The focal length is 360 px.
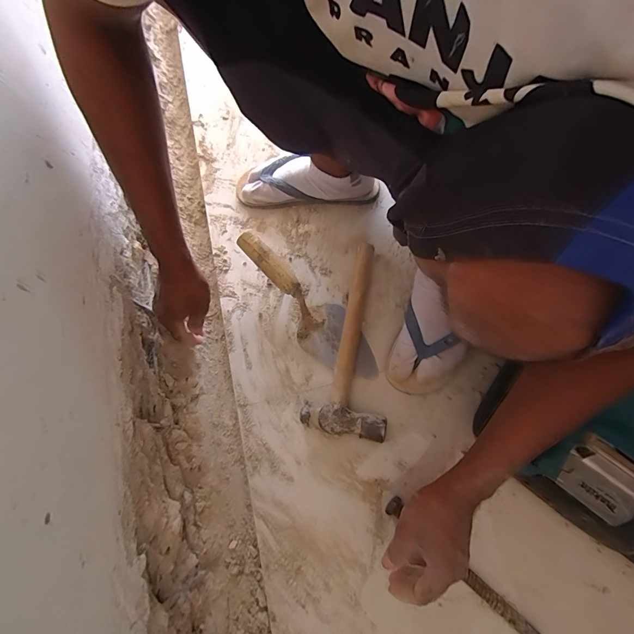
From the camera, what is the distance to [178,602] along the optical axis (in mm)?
397

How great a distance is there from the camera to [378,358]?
0.564 metres

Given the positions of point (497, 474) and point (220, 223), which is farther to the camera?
point (220, 223)

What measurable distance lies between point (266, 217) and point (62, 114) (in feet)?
1.124

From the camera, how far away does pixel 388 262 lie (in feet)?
2.053

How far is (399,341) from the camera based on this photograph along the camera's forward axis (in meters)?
0.544

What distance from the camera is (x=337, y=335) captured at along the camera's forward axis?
22.58 inches

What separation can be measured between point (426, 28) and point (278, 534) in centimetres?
53.6

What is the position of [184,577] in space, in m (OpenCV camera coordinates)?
(-0.157, 0.309, 0.428)

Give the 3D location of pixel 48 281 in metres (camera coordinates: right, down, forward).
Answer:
(-0.215, -0.028, 0.289)

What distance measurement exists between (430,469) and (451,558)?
0.145 meters

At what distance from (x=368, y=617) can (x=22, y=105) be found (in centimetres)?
64.8

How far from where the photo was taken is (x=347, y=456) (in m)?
0.511

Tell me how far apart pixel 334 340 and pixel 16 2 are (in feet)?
1.682

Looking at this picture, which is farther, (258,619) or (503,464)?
(258,619)

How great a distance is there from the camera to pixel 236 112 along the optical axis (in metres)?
0.777

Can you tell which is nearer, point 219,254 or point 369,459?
point 369,459

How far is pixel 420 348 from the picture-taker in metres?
0.525

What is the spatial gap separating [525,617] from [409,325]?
376 millimetres

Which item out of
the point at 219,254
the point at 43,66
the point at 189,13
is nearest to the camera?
the point at 189,13

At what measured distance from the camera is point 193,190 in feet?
2.437

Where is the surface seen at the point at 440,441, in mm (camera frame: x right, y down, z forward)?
(176, 176, 513)

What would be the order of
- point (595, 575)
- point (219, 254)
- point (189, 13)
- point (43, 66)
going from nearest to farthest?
1. point (189, 13)
2. point (43, 66)
3. point (595, 575)
4. point (219, 254)
